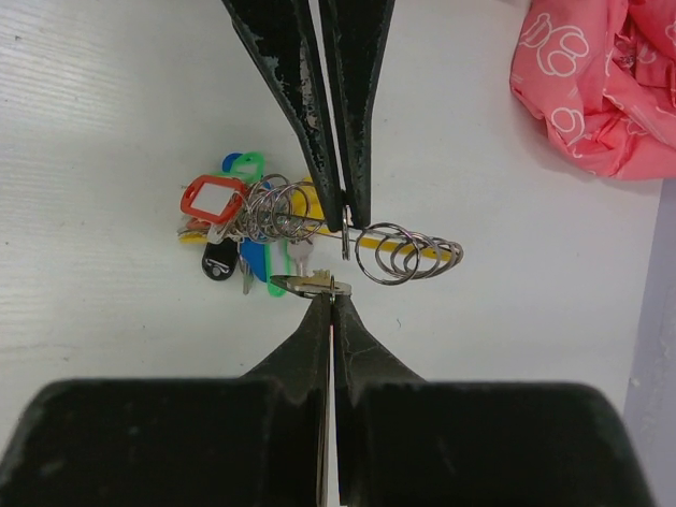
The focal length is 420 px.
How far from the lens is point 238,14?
82mm

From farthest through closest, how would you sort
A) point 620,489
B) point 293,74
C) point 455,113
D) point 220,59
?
point 455,113
point 220,59
point 293,74
point 620,489

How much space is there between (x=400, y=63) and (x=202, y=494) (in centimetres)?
34.8

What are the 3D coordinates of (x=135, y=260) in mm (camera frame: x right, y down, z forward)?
(-124, 4, 257)

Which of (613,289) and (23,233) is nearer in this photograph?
(23,233)

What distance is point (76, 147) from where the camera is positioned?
0.236 metres

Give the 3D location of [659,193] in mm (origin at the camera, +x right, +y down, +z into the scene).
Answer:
(411, -76, 531)

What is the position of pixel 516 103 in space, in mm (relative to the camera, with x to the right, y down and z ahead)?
(168, -141, 394)

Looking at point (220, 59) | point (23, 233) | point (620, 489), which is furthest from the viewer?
point (220, 59)

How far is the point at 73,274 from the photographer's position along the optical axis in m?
0.242

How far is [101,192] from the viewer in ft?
0.800

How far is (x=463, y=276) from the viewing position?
386mm

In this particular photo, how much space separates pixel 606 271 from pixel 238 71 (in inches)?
18.33

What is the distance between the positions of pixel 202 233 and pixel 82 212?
0.222 feet

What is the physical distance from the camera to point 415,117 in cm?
34.2

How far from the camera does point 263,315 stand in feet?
0.983

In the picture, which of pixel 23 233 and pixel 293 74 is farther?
pixel 23 233

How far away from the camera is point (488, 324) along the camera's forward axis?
40.9 centimetres

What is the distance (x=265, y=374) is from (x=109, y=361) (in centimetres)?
22.1

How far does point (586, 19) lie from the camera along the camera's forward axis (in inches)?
13.67

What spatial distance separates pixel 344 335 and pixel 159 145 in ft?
0.680

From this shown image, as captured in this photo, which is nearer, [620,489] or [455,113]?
[620,489]

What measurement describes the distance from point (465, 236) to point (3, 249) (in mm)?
336
